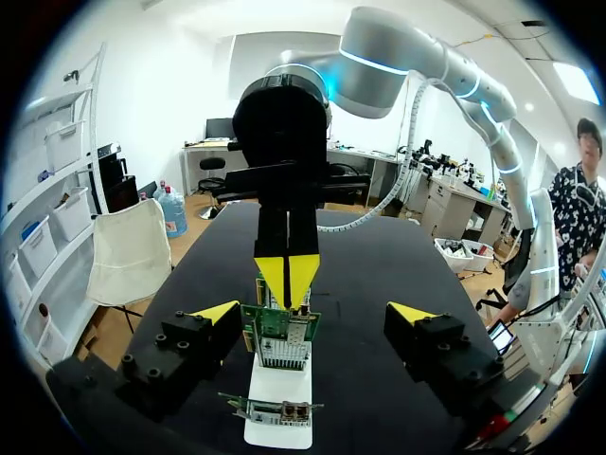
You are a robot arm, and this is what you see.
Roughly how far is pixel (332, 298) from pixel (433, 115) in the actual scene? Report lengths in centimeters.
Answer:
321.3
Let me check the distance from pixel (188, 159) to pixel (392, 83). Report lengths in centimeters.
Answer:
291.0
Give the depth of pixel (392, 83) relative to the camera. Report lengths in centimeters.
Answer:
18.5
